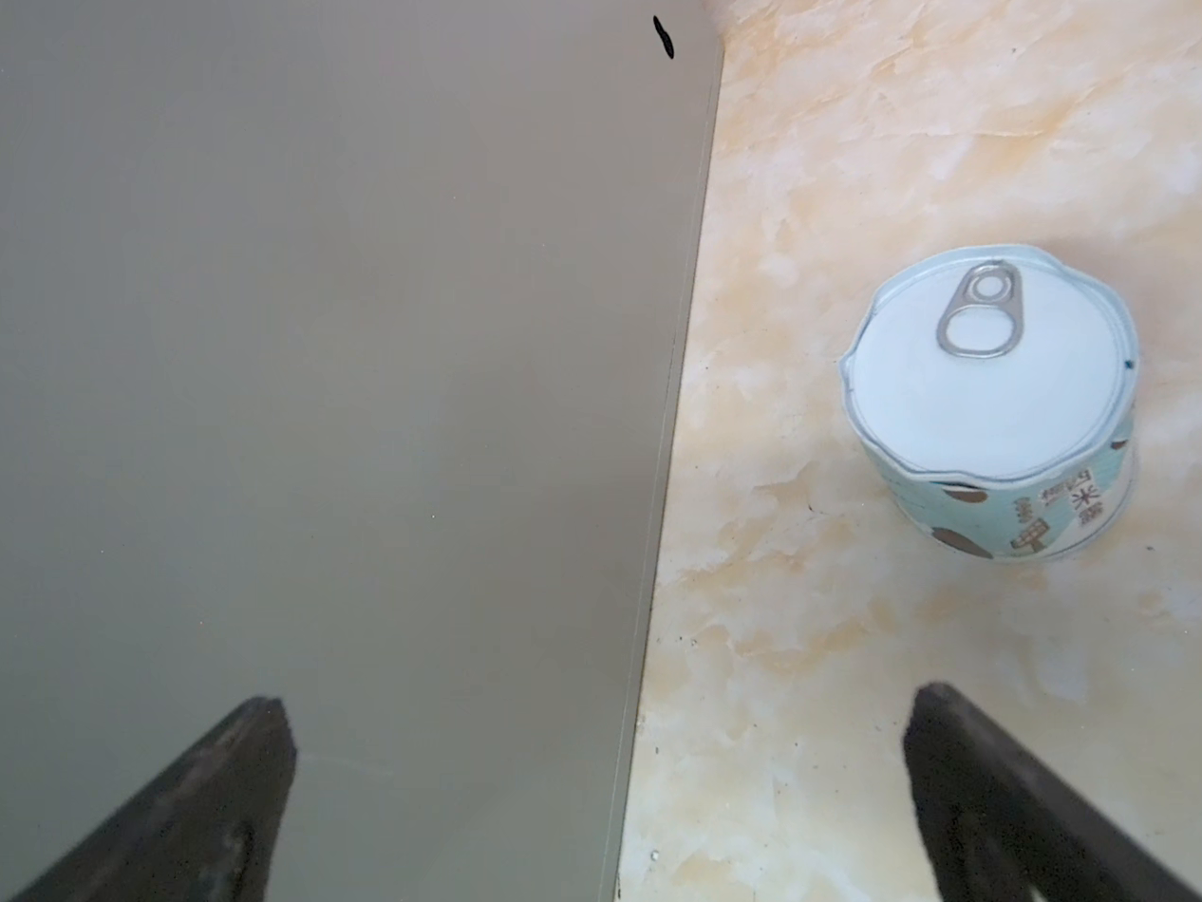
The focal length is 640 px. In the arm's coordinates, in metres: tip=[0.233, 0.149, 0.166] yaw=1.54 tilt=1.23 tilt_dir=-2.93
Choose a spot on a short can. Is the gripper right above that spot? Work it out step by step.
Short can: at (992, 366)
Where the gripper would land: (878, 822)
Offset right in the picture ~ 0.075 m
Offset up in the picture ~ 0.091 m
Picture right, in the arm's axes = (cos(yaw), sin(yaw)) = (cos(1.54), sin(1.54)) = (0.031, 1.000)
Picture up, in the arm's axes = (-sin(yaw), cos(yaw)) = (-1.000, 0.031)
Move = offset right * picture right + offset up * picture up = 0.075 * (0.031, 1.000) + 0.091 * (-1.000, 0.031) = (-0.089, 0.078) m
Goal = tip + move = (0.233, 0.149) + (-0.089, 0.078) = (0.144, 0.227) m
Distance to move = sqrt((-0.089)**2 + 0.078**2) = 0.118 m
Lined up (within 0.02 m)? 0.118 >= 0.02, so no
